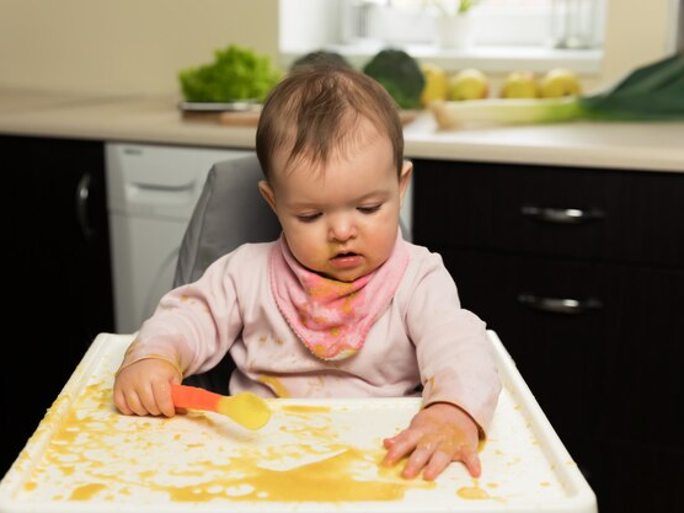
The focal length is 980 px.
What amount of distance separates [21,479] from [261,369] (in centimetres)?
44

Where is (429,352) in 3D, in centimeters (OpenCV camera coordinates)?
(10, 11, 108)

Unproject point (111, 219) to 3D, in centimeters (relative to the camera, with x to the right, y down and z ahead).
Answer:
(-53, -9, 227)

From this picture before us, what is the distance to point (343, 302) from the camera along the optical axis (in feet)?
3.88

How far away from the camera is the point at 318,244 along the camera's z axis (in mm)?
1110

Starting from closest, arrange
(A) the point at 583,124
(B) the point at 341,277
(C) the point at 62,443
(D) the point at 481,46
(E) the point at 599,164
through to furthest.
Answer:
(C) the point at 62,443 → (B) the point at 341,277 → (E) the point at 599,164 → (A) the point at 583,124 → (D) the point at 481,46

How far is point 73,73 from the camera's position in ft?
9.91

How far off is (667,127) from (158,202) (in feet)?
3.70

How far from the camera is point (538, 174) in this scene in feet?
6.21

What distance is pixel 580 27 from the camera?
269 cm

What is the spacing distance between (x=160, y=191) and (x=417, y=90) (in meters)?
0.63

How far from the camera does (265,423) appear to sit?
2.95 ft

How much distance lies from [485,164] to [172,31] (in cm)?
130

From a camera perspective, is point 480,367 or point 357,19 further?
point 357,19

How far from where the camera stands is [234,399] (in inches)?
36.3

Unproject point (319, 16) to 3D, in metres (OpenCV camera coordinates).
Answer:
(-0.07, -0.71, 2.90)

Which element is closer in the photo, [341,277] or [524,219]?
[341,277]

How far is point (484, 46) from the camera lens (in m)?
2.84

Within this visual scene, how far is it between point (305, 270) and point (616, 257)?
888mm

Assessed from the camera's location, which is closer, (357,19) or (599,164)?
(599,164)

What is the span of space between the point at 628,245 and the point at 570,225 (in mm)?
114

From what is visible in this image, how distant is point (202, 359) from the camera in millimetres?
1180

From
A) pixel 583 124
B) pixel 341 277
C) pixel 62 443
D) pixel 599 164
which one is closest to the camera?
pixel 62 443
